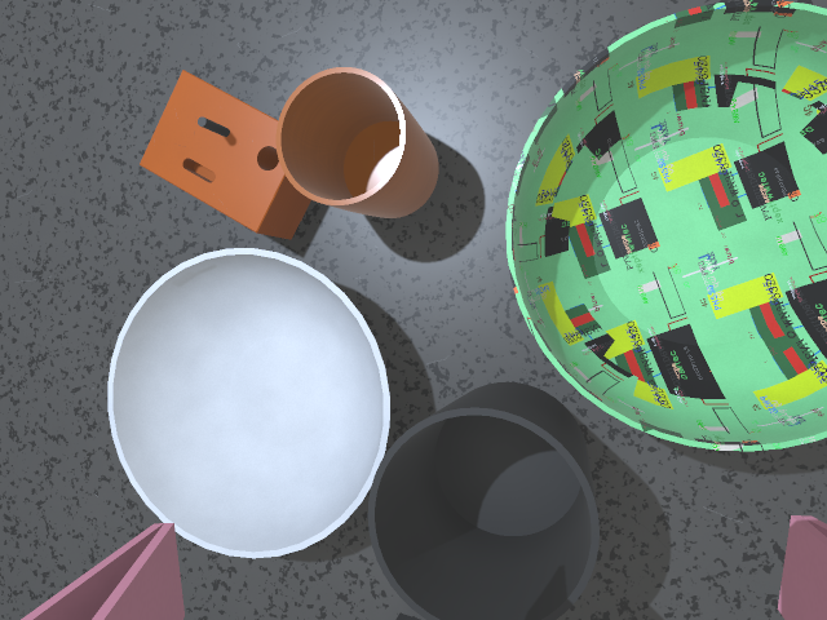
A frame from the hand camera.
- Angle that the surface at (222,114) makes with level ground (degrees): 0°
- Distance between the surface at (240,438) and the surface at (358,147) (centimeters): 16.3 centimetres
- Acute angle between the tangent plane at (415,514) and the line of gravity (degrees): 2°
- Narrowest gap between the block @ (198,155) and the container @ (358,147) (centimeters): 0.6 centimetres
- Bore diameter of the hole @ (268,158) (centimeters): 1.1 centimetres
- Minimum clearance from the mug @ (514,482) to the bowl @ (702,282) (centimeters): 1.5 centimetres
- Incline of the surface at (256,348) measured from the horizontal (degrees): 1°
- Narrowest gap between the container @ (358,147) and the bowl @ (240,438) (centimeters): 2.9 centimetres
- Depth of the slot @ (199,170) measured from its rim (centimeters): 1.0 centimetres
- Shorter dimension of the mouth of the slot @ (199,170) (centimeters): 0.6 centimetres
